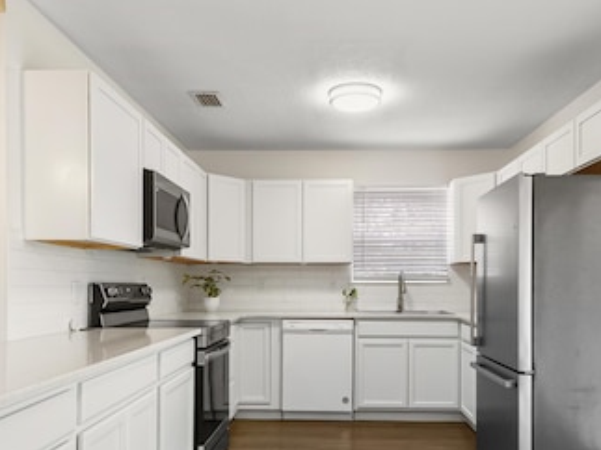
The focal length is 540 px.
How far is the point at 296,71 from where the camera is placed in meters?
3.43

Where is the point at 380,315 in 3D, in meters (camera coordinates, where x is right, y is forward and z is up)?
(0.70, 4.61, -0.78)

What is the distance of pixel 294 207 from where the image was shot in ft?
16.7

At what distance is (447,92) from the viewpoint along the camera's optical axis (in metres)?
3.73

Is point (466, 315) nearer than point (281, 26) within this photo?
No

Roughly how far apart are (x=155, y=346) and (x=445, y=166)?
12.5 feet

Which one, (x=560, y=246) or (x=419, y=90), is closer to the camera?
(x=560, y=246)

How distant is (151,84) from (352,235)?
2.27 meters

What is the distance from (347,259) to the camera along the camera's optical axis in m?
4.99

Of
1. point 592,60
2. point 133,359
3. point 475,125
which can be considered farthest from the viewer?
point 475,125

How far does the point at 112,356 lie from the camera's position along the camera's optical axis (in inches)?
76.1

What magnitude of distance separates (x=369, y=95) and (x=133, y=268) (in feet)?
6.77

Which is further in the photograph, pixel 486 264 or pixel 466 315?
pixel 466 315

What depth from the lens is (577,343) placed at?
264 centimetres

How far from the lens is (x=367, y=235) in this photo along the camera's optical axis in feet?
17.6

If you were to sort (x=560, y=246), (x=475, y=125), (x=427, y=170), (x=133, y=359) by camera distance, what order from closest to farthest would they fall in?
(x=133, y=359)
(x=560, y=246)
(x=475, y=125)
(x=427, y=170)

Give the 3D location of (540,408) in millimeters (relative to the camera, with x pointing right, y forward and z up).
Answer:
(1220, 2640, -930)

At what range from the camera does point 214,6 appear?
268cm

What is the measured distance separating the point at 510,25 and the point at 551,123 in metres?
1.80

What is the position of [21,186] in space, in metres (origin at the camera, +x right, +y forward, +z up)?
(-1.26, 2.54, 0.17)

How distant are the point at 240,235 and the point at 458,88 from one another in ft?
7.77

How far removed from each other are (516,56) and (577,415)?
2012 mm

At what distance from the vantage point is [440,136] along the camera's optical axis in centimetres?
487
